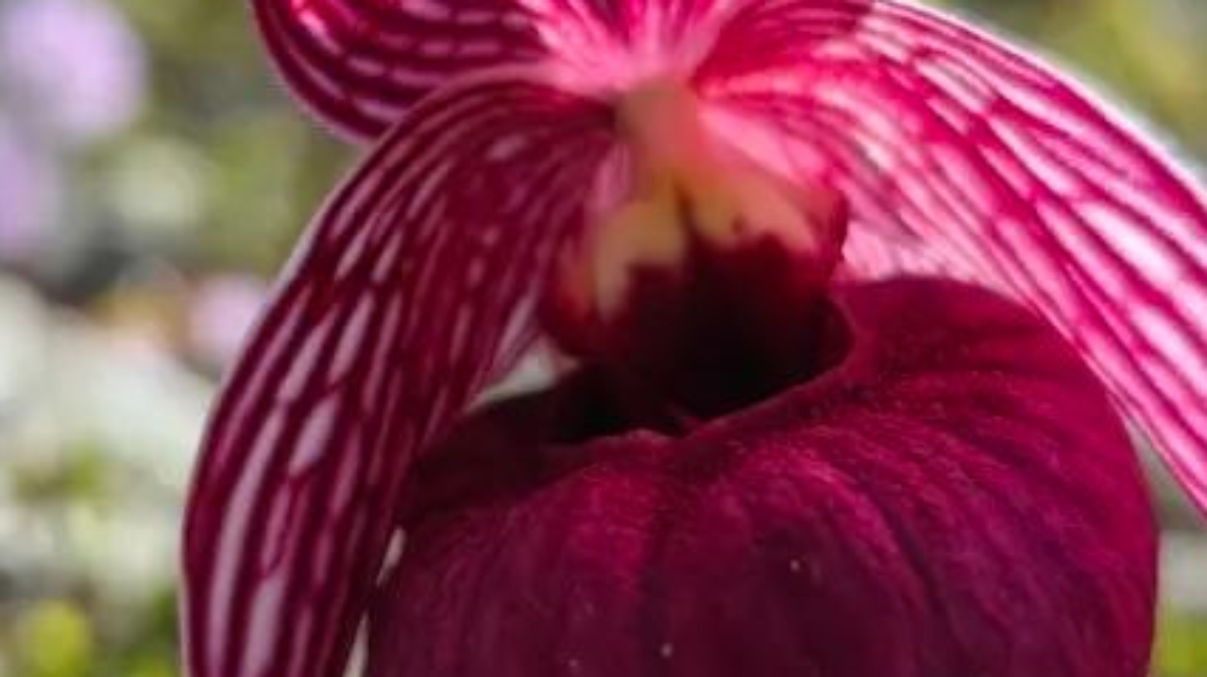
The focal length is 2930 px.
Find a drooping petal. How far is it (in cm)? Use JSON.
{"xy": [347, 448], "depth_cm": 17.0}
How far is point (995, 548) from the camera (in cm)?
14.8
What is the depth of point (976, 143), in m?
0.174
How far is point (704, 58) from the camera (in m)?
0.177
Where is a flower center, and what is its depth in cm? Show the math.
Location: (698, 270)
Endpoints: (689, 423), (698, 94)
Span in pixels = sqrt((698 - 689)**2 + (423 - 94)**2) = 329 px
True span ~ 2.0 cm
Depth = focal length * true span / span in pixels = 2930 * 2.0 / 329 = 17.8 cm
